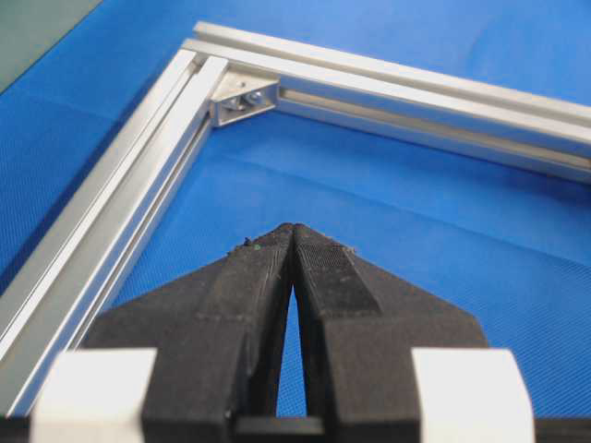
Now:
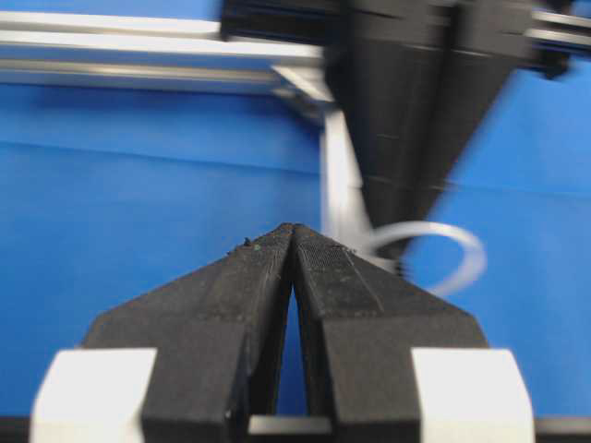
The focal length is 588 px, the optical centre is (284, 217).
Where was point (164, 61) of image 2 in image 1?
[494, 131]
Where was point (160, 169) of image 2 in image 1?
[481, 248]
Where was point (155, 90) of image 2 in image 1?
[471, 157]
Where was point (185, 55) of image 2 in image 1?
[522, 130]
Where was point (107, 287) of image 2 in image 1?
hidden
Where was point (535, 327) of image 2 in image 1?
out of view
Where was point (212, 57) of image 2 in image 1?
[552, 138]
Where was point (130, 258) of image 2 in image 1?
hidden
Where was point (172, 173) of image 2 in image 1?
[495, 256]
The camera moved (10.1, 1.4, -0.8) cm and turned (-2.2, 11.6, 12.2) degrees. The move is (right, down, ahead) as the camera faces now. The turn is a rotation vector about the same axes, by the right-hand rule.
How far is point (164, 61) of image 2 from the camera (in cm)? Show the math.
In image 1: (494, 131)
Lens distortion: small
Without the rotation = (494, 131) rotated by (2.2, -11.6, -12.2) degrees = (345, 84)
Disparity in x = 345 − 164 = 181 px
Pixels from centre = 345 − 284 = 61 px
Depth = (focal length × move right − pixels from centre × move ahead) / disparity = (588 × 10.1 − 61 × (-0.8)) / 181 = (5938.8 − (-48.8)) / 181 = 5987.6 / 181 = 33.1 cm
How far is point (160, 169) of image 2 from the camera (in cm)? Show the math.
In image 1: (481, 248)
Lens distortion: small
Without the rotation = (481, 248) rotated by (2.2, -11.6, -12.2) degrees = (356, 196)
Disparity in x = 356 − 160 = 196 px
Pixels from centre = 356 − 284 = 72 px
Depth = (focal length × move right − pixels from centre × move ahead) / disparity = (588 × 10.1 − 72 × (-0.8)) / 196 = (5938.8 − (-57.6)) / 196 = 5996.4 / 196 = 30.6 cm
